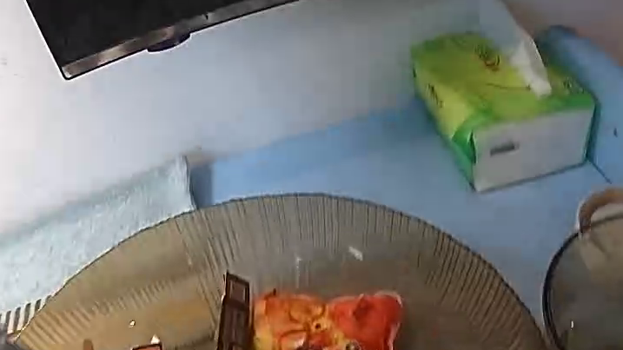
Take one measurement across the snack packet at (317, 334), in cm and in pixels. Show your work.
Actual size ≈ 7.8 cm
Opposite edges: (252, 334), (399, 334)
Apparent size = 399 - 252 = 147 px
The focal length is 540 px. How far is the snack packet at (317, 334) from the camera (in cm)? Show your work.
Depth = focal length * actual size / apparent size = 540 * 7.8 / 147 = 28.7 cm
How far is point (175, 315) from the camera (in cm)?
31.1
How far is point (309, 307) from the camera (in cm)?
28.7
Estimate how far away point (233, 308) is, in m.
0.299
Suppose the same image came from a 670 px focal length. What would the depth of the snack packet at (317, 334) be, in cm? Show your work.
Depth = focal length * actual size / apparent size = 670 * 7.8 / 147 = 35.6 cm
